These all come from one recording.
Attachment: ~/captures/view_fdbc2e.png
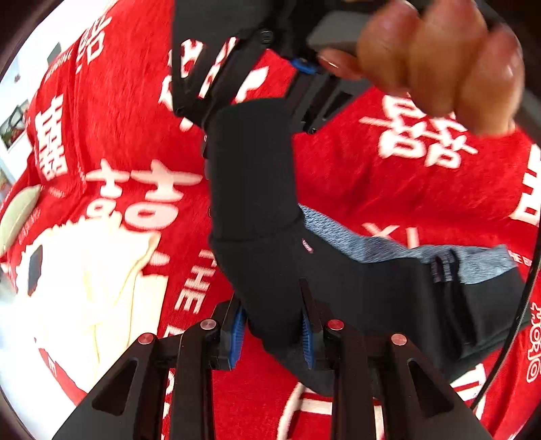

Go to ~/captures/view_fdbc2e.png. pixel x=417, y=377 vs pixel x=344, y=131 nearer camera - pixel x=417, y=377
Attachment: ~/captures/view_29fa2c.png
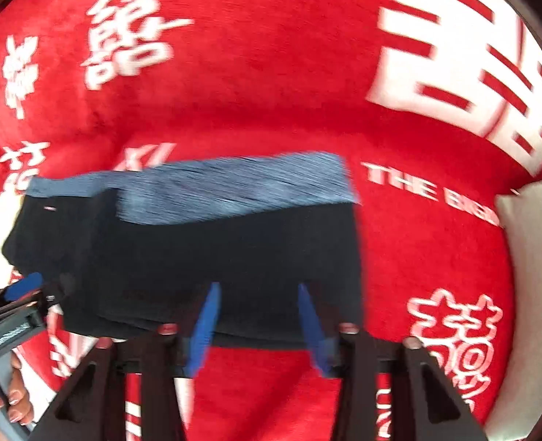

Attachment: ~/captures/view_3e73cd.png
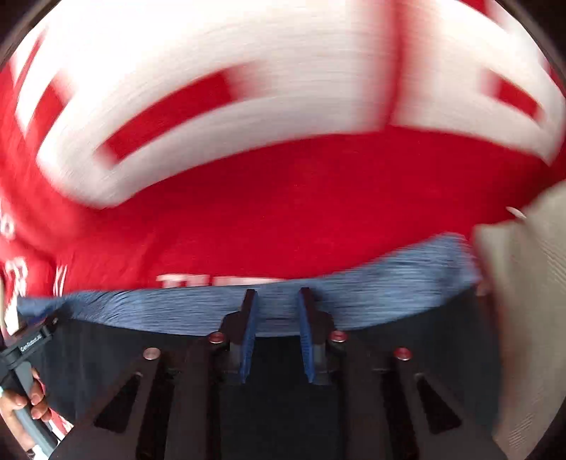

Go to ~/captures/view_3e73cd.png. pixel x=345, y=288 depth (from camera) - 12.1 centimetres
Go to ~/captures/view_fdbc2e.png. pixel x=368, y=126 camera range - 23.8 centimetres
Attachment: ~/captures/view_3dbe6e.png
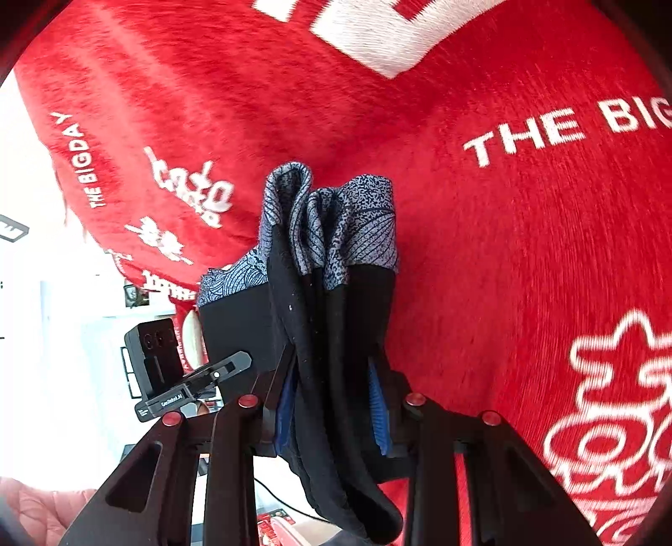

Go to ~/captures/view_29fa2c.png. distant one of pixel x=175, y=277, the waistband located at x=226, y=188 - the waistband located at x=226, y=188
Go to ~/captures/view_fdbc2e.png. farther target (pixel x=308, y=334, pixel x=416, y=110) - pixel x=416, y=110
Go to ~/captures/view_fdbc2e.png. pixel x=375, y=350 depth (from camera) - 6.3 centimetres
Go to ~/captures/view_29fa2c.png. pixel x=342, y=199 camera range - 19.9 centimetres
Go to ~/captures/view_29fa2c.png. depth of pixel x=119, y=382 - 5.1 centimetres
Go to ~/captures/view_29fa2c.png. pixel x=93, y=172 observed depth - 27.1 centimetres
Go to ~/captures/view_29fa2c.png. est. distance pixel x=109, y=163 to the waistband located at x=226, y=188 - 23.9 centimetres
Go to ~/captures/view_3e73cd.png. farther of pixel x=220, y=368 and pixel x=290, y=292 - pixel x=290, y=292
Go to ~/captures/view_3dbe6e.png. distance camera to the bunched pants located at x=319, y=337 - 11.0 centimetres
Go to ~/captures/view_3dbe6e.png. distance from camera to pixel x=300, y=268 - 10.8 centimetres
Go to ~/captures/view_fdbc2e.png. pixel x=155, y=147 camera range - 31.8 centimetres
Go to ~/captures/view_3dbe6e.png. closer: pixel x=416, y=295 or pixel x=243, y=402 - pixel x=243, y=402
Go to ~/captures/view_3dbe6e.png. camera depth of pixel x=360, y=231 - 11.8 centimetres
